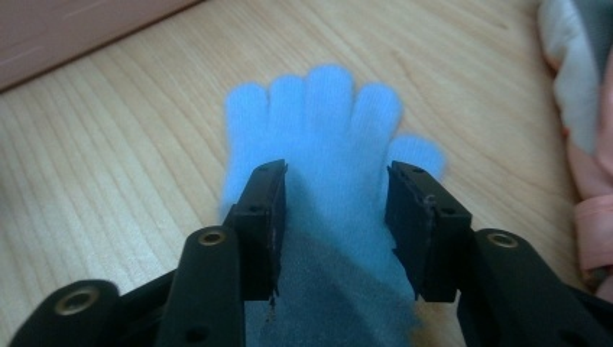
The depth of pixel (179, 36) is sixteen centimetres.
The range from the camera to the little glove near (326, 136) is eleven centimetres.
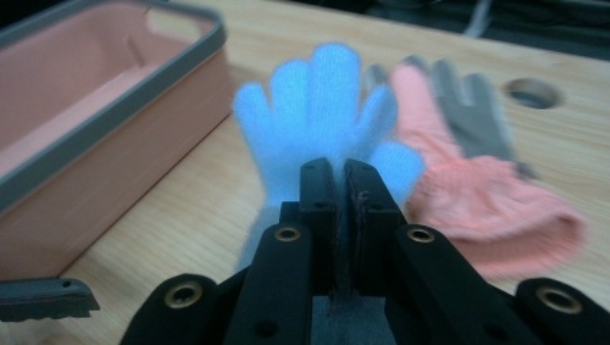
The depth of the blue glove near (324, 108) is eleven centimetres.
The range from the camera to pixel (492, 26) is one hundred fifty centimetres.
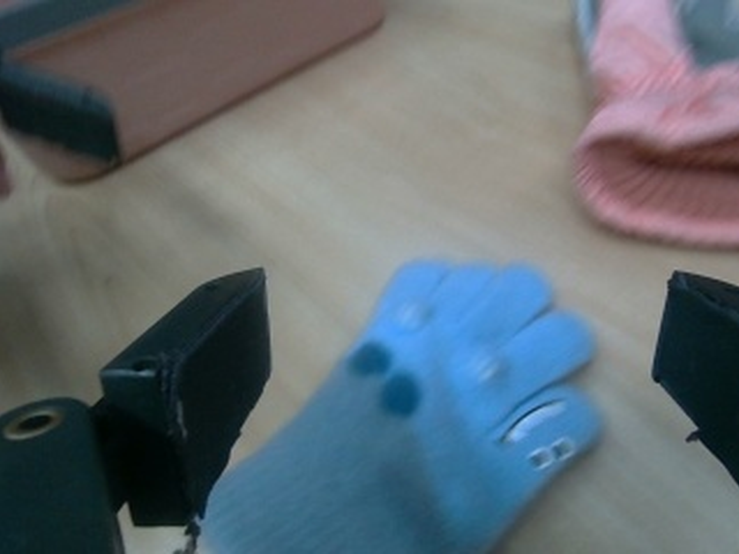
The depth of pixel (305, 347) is twenty centimetres.
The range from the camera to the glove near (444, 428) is fifteen centimetres.
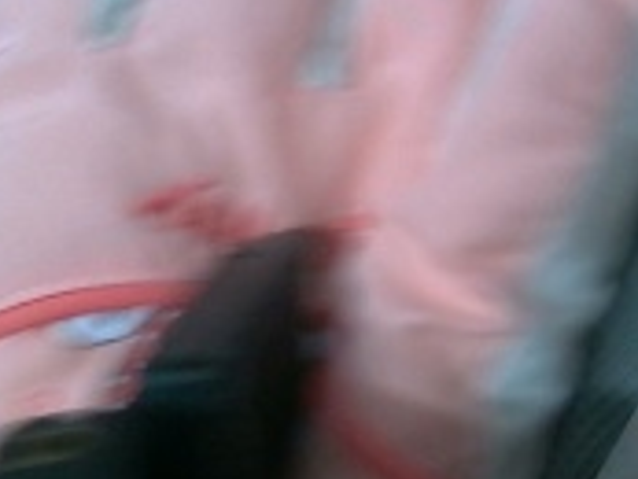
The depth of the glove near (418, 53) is eight centimetres.
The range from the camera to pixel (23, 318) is nine centimetres.
